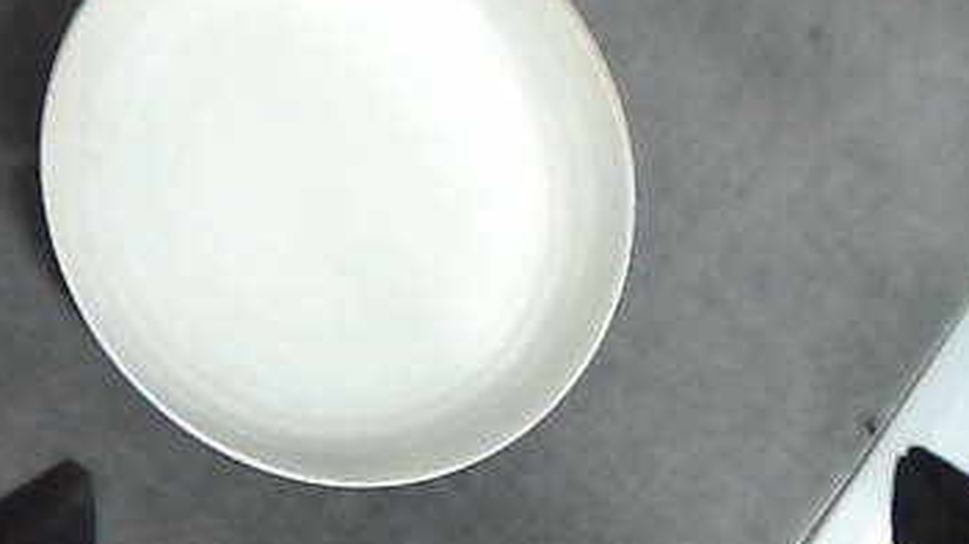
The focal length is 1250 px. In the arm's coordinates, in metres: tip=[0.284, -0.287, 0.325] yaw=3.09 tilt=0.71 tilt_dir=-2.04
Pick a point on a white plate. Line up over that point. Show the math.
White plate: at (340, 189)
Where the gripper would land: (188, 532)
Error right in the image ~ 0.042 m
Error up in the image ~ 0.113 m
Image right, in the arm's axes = (cos(yaw), sin(yaw)) = (cos(3.09), sin(3.09)) = (-0.999, 0.052)
Image up, in the arm's axes = (-sin(yaw), cos(yaw)) = (-0.052, -0.999)
Move = error right * image right + error up * image up = 0.042 * (-0.999, 0.052) + 0.113 * (-0.052, -0.999) = (-0.048, -0.111) m
Target = tip + move = (0.284, -0.287) + (-0.048, -0.111) = (0.236, -0.398) m
Length of the move = sqrt((-0.048)**2 + (-0.111)**2) = 0.121 m
Lined up before the move (within 0.02 m)? 0.121 >= 0.02, so no
